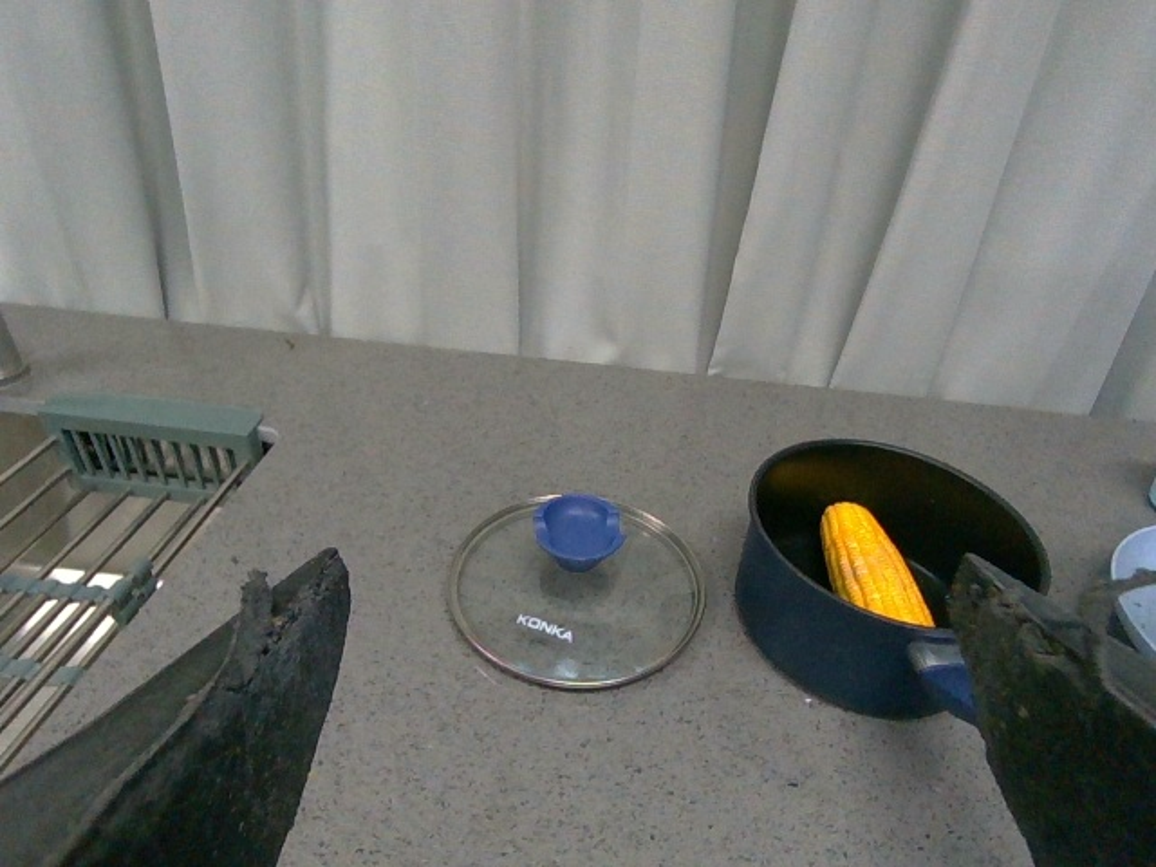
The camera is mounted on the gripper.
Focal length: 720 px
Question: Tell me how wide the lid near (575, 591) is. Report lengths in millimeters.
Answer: Approx. 166 mm.

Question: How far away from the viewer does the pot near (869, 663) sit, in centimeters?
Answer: Approx. 38.1 cm.

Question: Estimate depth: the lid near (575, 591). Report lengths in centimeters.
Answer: Approx. 47.7 cm.

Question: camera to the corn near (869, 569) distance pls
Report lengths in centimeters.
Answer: Approx. 42.7 cm.

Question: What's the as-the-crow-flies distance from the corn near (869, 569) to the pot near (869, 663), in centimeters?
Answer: Approx. 6.5 cm.

